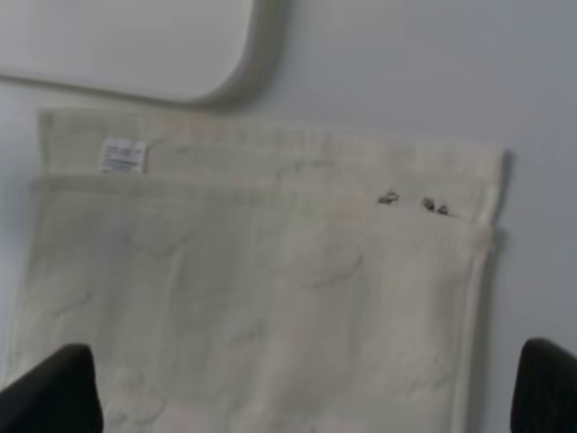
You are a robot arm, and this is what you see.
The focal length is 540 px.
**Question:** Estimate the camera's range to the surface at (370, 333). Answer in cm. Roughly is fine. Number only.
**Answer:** 25

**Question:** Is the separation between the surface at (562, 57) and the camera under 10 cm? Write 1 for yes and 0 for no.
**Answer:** 0

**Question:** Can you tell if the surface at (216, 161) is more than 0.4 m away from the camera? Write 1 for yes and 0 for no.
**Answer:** 0

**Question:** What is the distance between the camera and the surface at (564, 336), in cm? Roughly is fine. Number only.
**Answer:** 23

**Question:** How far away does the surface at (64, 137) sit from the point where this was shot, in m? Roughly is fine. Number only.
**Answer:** 0.30

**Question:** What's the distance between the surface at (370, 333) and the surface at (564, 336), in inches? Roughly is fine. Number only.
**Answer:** 3

